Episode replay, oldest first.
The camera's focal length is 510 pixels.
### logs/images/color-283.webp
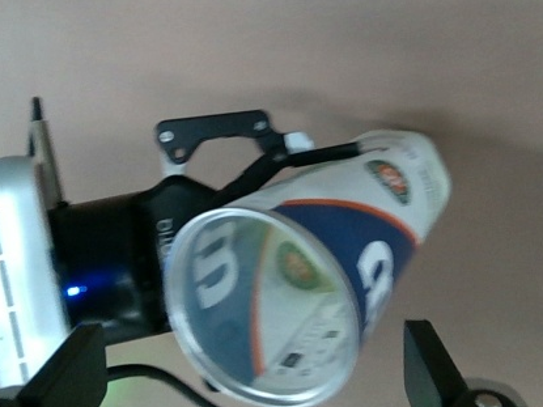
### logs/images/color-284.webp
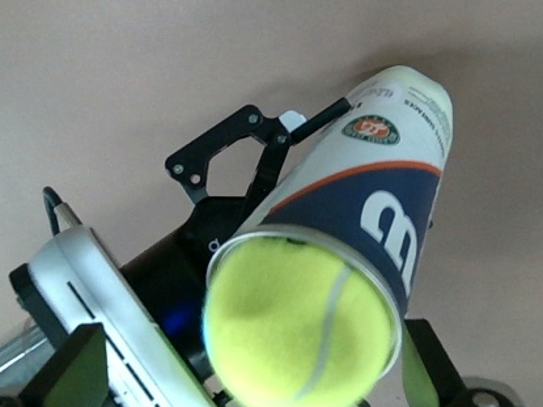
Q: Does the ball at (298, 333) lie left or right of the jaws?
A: right
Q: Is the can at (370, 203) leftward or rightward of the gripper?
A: right
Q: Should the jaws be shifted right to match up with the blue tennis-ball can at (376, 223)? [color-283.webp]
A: yes
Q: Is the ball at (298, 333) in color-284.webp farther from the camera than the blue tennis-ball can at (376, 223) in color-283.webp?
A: no
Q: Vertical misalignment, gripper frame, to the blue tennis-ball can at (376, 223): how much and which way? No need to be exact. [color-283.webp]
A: up: 0.02 m
